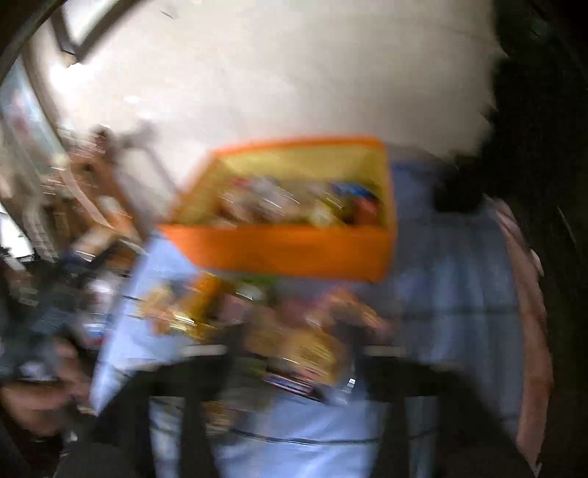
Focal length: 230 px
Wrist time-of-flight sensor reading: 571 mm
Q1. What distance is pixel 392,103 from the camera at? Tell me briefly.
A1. Maybe 30.2 centimeters.

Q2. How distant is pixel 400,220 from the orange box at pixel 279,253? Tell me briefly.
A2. ~21.7 centimeters

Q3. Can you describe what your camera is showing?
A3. A blurry view of an orange box with various items inside it, and a pile of assorted packets in front of it on a blue striped cloth, with dark gripper fingers at the bottom.

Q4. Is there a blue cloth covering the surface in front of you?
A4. Yes, there is.

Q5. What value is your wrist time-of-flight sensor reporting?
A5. 571 mm

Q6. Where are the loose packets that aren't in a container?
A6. On the blue cloth.

